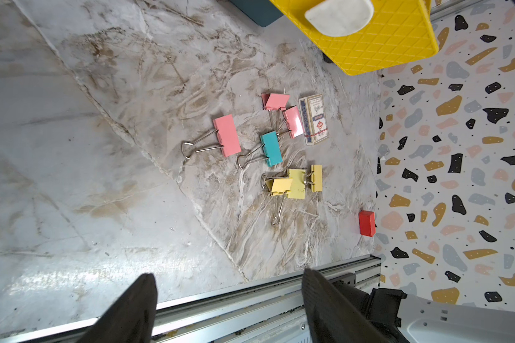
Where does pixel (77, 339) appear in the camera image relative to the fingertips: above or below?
Below.
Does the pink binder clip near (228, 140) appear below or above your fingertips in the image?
Above.
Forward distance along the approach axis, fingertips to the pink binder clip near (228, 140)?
Approximately 20.5 cm.
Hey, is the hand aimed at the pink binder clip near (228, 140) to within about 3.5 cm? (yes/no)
Yes.
